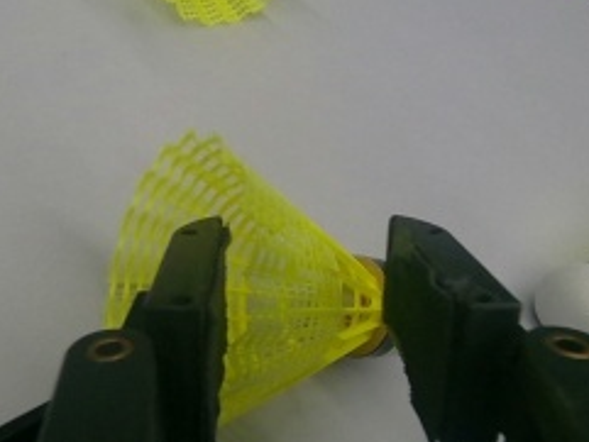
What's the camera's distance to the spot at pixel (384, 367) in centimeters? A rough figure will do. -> 15 centimetres
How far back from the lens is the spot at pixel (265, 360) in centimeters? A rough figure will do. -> 10 centimetres
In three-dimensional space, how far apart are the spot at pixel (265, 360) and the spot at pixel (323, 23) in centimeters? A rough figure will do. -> 18 centimetres
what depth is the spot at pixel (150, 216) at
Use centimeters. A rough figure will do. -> 14 centimetres
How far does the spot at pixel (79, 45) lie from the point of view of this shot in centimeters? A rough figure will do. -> 18 centimetres
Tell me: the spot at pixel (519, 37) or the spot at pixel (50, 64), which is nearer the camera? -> the spot at pixel (50, 64)
